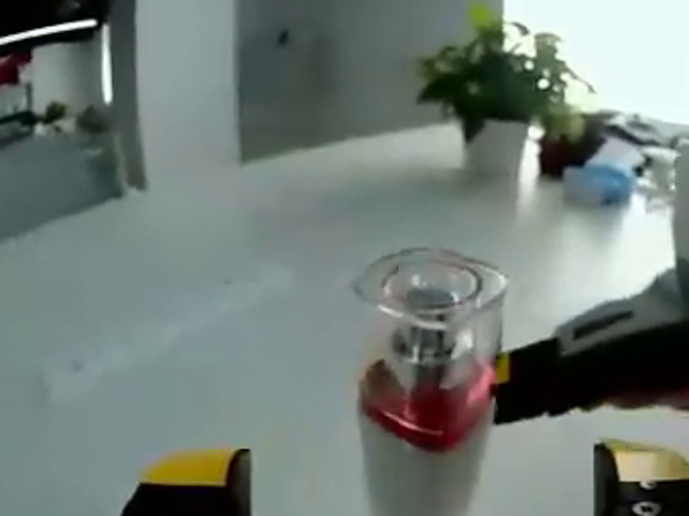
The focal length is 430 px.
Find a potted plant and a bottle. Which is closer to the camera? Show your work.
Potted plant: pixel (498, 82), depth ~ 78.1 cm
Bottle: pixel (427, 405), depth ~ 12.3 cm
Depths: 12.3 < 78.1
Closer to the camera: bottle
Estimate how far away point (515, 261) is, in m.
0.52
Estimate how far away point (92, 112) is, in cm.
283.4
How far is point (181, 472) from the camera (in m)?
0.09
